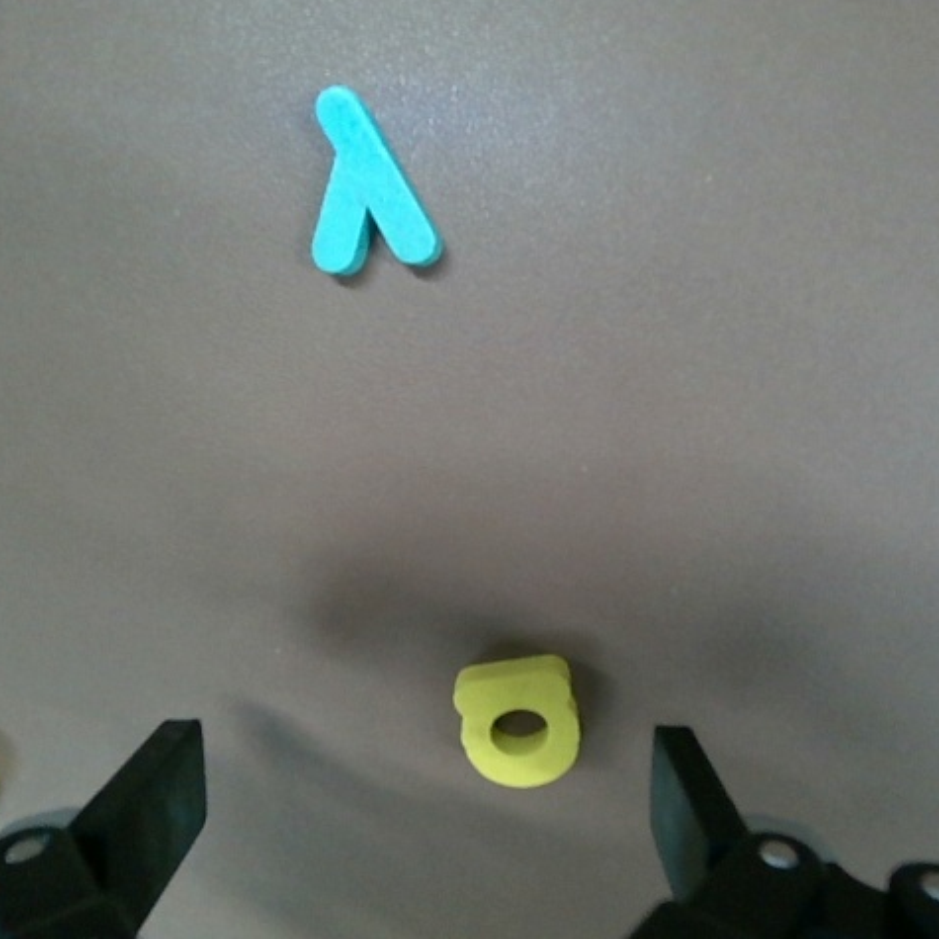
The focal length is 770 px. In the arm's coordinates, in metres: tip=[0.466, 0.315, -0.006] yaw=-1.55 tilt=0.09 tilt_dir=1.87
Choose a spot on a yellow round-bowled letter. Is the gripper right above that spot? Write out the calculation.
Yellow round-bowled letter: at (520, 724)
Going straight down, the gripper lands at: (436, 741)
Offset right in the picture ≈ 0.018 m
Offset up in the picture ≈ 0.006 m
Picture right, in the arm's axes = (cos(yaw), sin(yaw)) = (cos(-1.55), sin(-1.55)) = (0.021, -1.000)
Picture up, in the arm's axes = (-sin(yaw), cos(yaw)) = (1.000, 0.021)
Move = offset right × picture right + offset up × picture up = 0.018 × (0.021, -1.000) + 0.006 × (1.000, 0.021) = (0.006, -0.018) m
New position = tip + move = (0.466, 0.315) + (0.006, -0.018) = (0.472, 0.297) m
Length of the move = √(0.006² + (-0.018)²) = 0.019 m
Lined up (within 0.02 m)? 0.019 < 0.02, so yes
